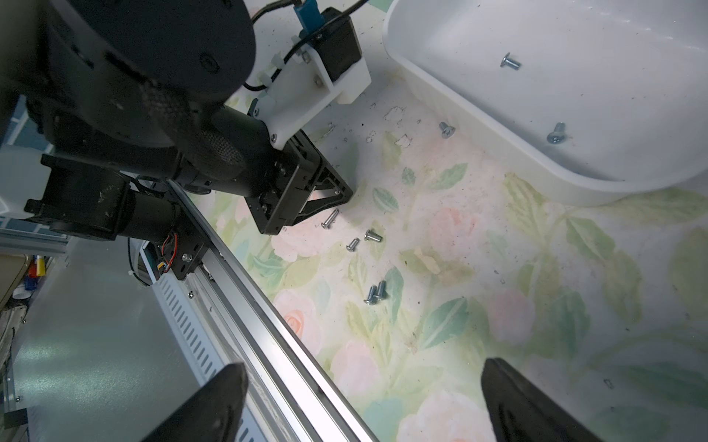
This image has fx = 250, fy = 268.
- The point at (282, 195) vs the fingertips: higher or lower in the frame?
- Higher.
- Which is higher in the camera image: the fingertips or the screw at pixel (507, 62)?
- The screw at pixel (507, 62).
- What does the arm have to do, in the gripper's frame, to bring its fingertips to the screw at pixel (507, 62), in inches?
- Right: 5.6 inches, up: 4.5 inches, forward: 8.6 inches.
